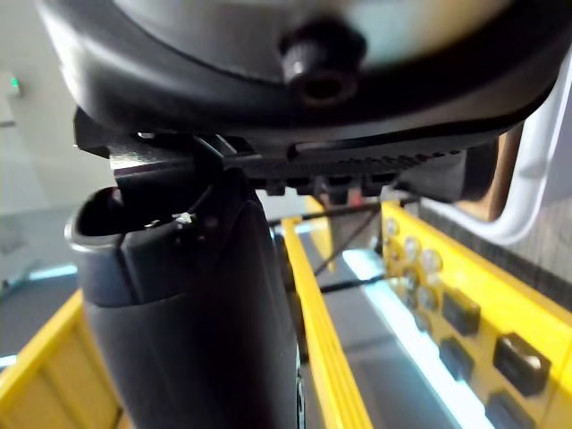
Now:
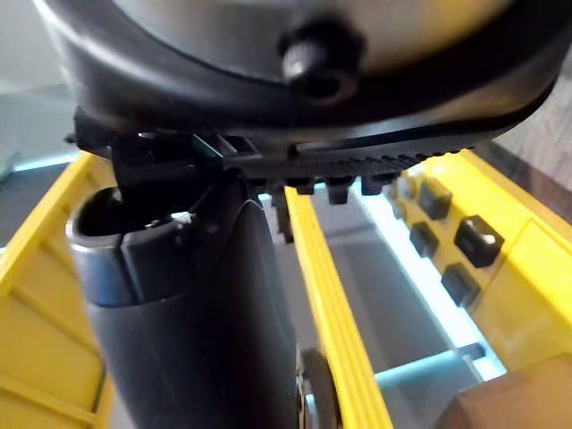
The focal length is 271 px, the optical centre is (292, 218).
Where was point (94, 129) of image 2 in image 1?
on the gripper
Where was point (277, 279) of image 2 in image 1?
on the gripper
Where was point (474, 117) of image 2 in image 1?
on the gripper
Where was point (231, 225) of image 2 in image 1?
on the gripper
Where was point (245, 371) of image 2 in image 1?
on the gripper
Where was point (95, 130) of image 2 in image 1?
on the gripper
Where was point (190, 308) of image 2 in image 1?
on the gripper
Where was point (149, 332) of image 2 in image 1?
on the gripper
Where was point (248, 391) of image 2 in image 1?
on the gripper
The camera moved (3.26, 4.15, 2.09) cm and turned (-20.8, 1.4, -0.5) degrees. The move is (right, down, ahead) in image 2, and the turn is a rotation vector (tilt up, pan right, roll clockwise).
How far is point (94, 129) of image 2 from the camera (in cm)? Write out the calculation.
Match in image 1: it moves with the camera, so can't triangulate
Depth by eye ≈ 6.8 cm
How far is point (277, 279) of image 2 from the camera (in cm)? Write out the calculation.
Match in image 1: it moves with the camera, so can't triangulate
Depth by eye ≈ 7.9 cm
